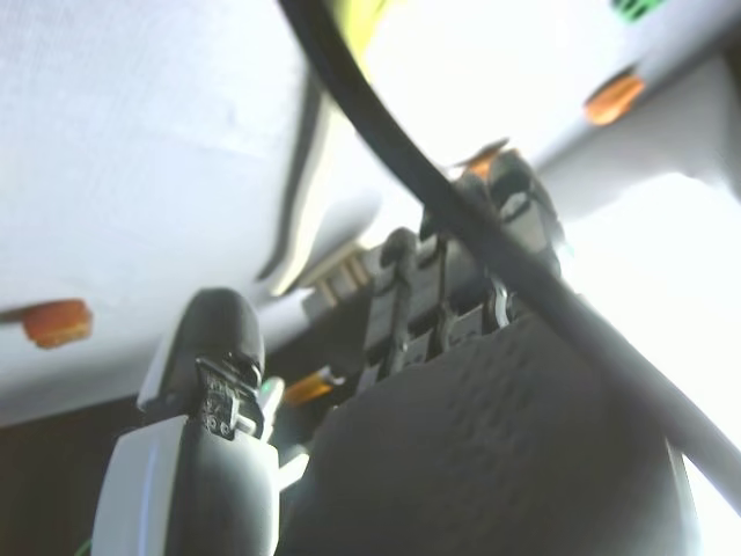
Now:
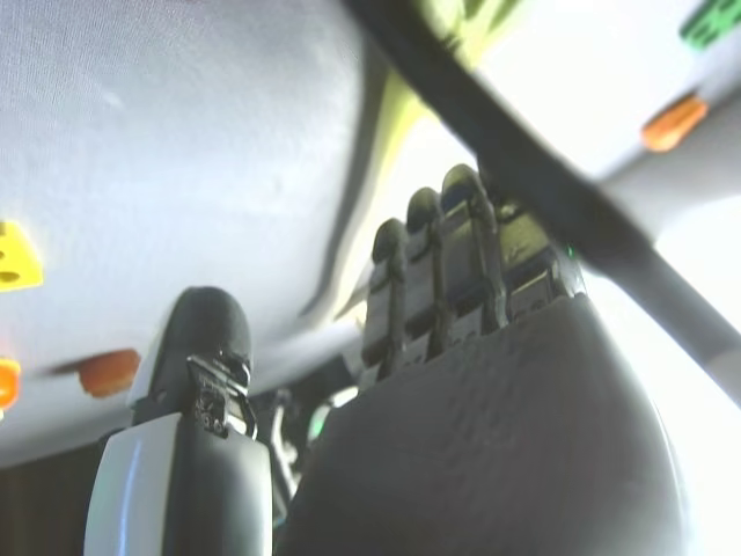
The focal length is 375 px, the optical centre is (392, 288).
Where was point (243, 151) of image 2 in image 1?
[194, 68]
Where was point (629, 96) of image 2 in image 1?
[570, 64]
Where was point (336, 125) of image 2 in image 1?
[287, 51]
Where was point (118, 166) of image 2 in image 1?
[67, 68]
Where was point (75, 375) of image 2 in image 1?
[19, 326]
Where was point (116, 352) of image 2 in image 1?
[63, 302]
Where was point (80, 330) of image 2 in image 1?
[23, 268]
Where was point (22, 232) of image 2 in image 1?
out of view
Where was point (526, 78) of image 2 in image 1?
[470, 26]
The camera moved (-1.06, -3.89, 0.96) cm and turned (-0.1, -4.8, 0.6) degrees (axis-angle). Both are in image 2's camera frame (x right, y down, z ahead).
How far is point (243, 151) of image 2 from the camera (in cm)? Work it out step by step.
Same point in image 1: (194, 68)
Lens distortion: small
Corrected for the turn = (194, 68) rotated by (0.1, 4.8, -0.6) degrees = (230, 78)
Shift in y = 78 - 151 = -73 px
Pixels from centre = 78 - 288 = -210 px
Depth = (focal length · move down - pixels from centre · move ahead) / shift = (375 · (-3.89) - (-210) · 0.96) / (-73) = (-1458.75 - (-201.6)) / (-73) = -1257.15 / (-73) = 17.2 cm
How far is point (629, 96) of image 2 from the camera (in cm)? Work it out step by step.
Same point in image 1: (570, 64)
Lens distortion: small
Corrected for the turn = (570, 64) rotated by (0.1, 4.8, -0.6) degrees = (608, 51)
Shift in y = 51 - 96 = -45 px
Pixels from centre = 51 - 288 = -237 px
Depth = (focal length · move down - pixels from centre · move ahead) / shift = (375 · (-3.89) - (-237) · 0.96) / (-45) = (-1458.75 - (-227.52)) / (-45) = -1231.23 / (-45) = 27.4 cm
